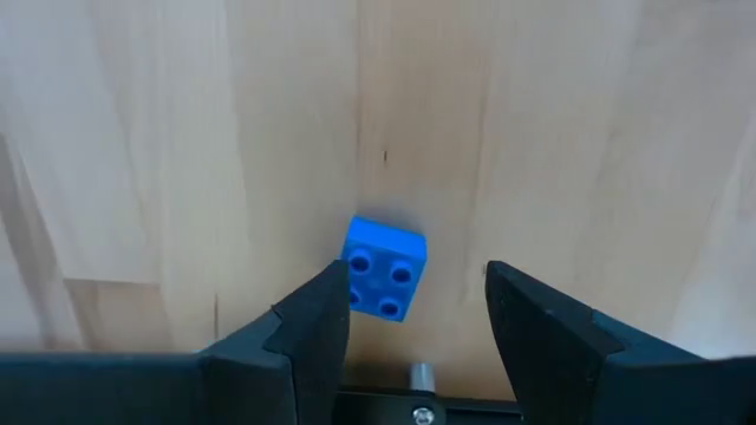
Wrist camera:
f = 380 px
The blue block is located 0.030 metres from the end effector's fingertips.
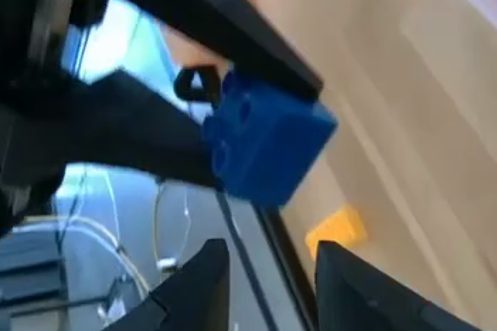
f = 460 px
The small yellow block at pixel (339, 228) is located 0.355 metres from the end effector's fingertips.
